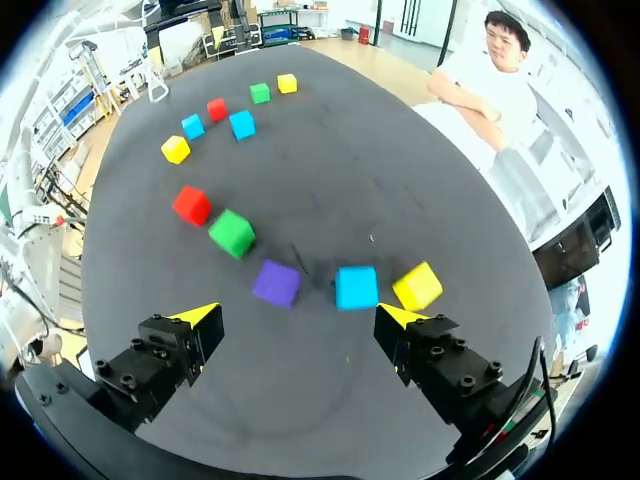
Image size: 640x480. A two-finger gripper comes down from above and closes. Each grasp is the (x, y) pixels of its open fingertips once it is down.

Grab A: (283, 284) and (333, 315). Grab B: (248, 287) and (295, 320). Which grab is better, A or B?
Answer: B

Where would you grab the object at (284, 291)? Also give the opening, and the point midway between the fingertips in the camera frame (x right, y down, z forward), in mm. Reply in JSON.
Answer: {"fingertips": [[253, 278], [308, 299]], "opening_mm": 53, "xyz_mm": [-23, 50, 183]}

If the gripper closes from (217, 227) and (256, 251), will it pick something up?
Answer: Yes

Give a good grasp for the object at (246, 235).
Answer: [[210, 223], [266, 255]]

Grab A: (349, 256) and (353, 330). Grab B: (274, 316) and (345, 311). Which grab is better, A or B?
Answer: A

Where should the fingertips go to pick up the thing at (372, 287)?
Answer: [[323, 293], [380, 290]]

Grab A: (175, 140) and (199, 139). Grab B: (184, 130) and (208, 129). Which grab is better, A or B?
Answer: B

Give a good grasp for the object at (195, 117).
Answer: [[181, 137], [208, 123]]

